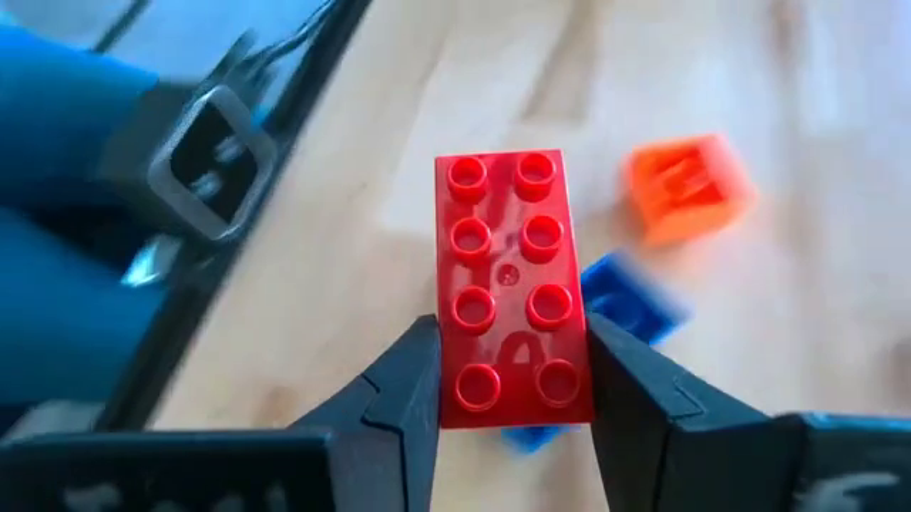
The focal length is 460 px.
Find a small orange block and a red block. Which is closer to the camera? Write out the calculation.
Small orange block: at (691, 194), depth ≈ 16.3 cm
Red block: at (517, 374), depth ≈ 9.3 cm
Depths: 9.3 < 16.3
Answer: red block
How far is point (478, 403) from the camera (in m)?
0.091
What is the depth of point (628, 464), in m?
0.073
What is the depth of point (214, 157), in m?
0.170
